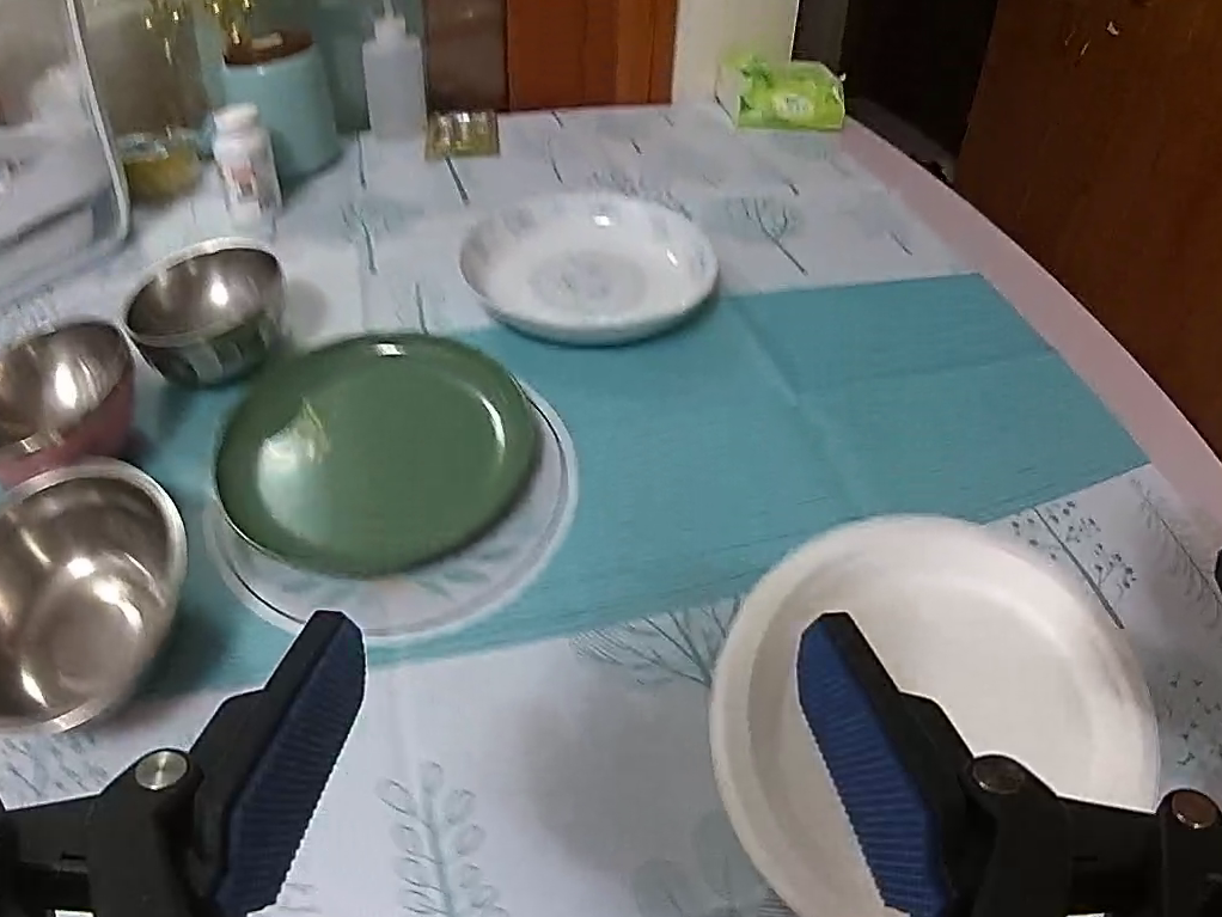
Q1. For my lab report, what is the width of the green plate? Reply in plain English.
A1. Close to 17.6 cm.

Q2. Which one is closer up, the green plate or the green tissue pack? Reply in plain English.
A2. The green plate, it seems.

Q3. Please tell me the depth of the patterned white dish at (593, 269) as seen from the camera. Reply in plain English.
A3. About 52.5 cm.

